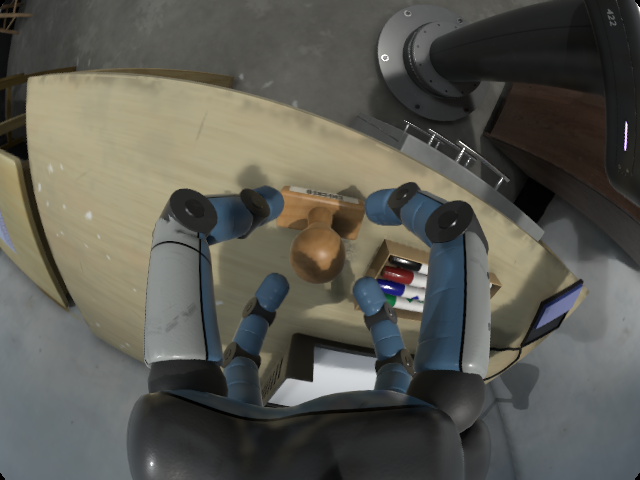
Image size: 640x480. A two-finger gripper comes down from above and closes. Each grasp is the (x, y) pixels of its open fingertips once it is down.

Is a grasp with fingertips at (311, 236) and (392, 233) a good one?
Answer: No

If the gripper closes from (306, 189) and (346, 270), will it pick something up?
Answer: Yes

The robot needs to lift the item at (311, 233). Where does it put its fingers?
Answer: [[275, 234], [361, 239]]

